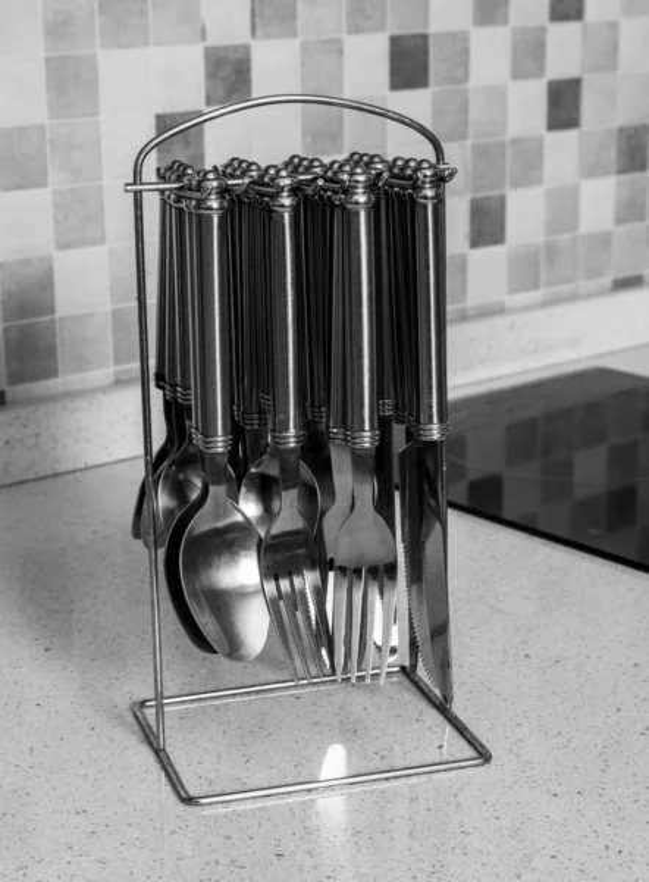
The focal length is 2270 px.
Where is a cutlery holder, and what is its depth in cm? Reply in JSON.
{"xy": [366, 407], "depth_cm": 87.0}
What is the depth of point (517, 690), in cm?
95.1
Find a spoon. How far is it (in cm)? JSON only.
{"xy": [215, 515], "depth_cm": 89.2}
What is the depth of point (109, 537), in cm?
113.7
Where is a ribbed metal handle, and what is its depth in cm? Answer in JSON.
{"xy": [361, 312], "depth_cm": 86.0}
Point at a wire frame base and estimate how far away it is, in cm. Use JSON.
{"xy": [304, 784], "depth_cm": 87.3}
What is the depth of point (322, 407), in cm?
89.8
